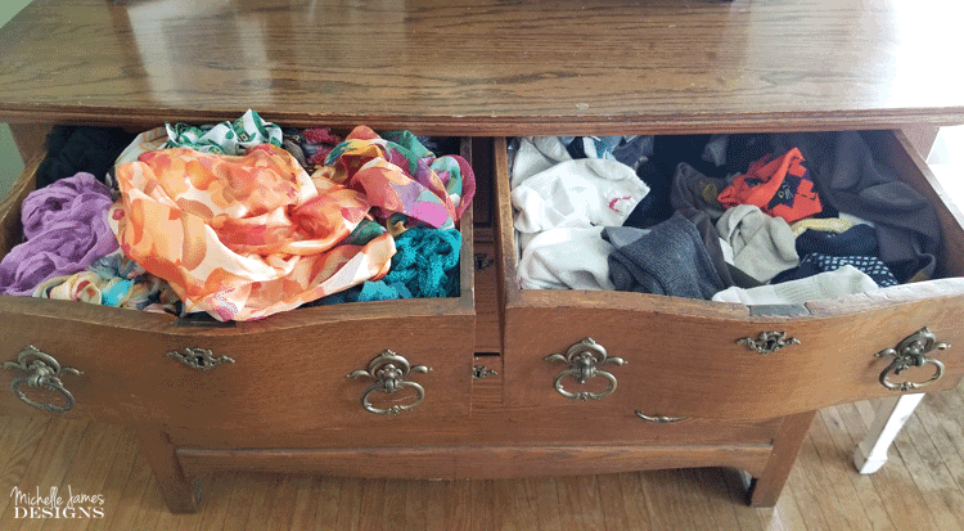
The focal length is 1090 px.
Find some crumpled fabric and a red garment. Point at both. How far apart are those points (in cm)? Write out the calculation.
Crumpled fabric: pixel (244, 229), depth ≈ 115.2 cm
Red garment: pixel (775, 188), depth ≈ 141.0 cm
Offset across the image ≈ 63.5 cm
Depth offset = 141.0 − 115.2 = 25.8 cm
Distance = √(offset across the image² + depth offset²) = √(63.5² + 25.8²) = 68.5 cm
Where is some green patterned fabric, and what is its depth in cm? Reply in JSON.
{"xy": [224, 135], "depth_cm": 124.7}
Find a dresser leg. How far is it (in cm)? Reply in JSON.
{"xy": [780, 460], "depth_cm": 144.0}
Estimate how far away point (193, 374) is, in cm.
115.2
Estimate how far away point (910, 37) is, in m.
1.413
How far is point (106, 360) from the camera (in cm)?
115.1
